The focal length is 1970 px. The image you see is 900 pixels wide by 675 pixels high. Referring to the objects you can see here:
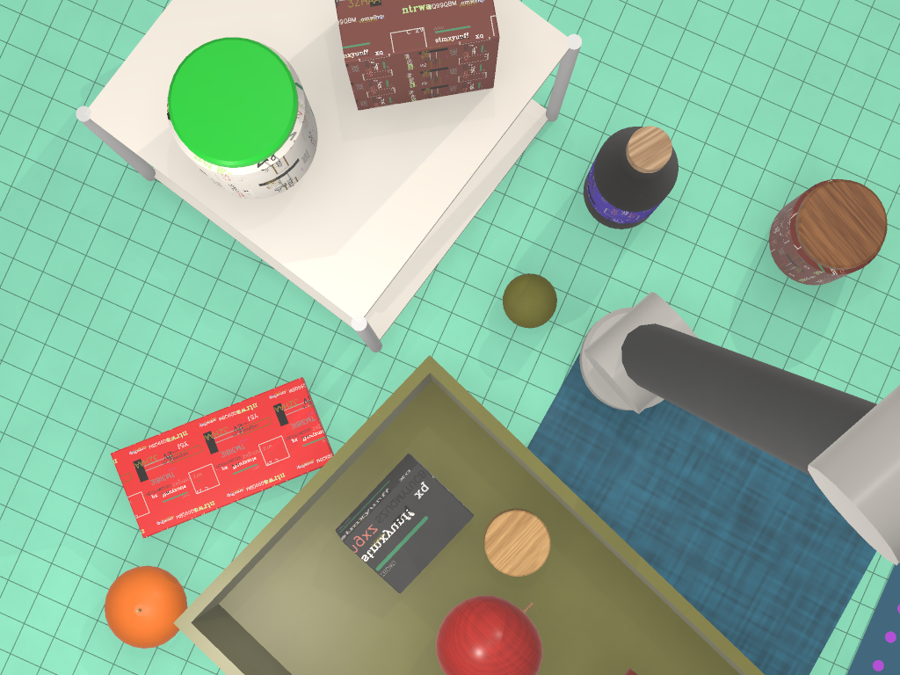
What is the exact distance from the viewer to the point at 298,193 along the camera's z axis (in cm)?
128.3

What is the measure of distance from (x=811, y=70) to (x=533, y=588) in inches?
18.44

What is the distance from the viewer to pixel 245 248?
61.79 inches

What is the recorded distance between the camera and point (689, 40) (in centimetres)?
157.9

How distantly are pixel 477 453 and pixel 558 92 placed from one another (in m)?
0.298

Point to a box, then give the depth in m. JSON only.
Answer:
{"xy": [403, 523], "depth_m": 1.509}

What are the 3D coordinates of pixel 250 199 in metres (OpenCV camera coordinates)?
(-0.129, -0.090, 1.283)

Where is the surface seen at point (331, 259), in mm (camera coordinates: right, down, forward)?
(-77, -50, 1281)

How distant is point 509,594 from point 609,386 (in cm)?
18.3

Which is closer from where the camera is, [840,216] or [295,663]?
[840,216]

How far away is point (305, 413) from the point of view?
1.540 meters

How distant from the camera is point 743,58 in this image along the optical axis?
5.177 ft

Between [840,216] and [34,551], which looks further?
[34,551]

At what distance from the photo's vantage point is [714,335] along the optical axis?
156.6 cm

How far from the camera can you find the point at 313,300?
1.567 m

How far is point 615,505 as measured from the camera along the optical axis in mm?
1556

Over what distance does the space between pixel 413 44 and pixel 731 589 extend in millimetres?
612

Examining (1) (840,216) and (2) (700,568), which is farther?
(2) (700,568)
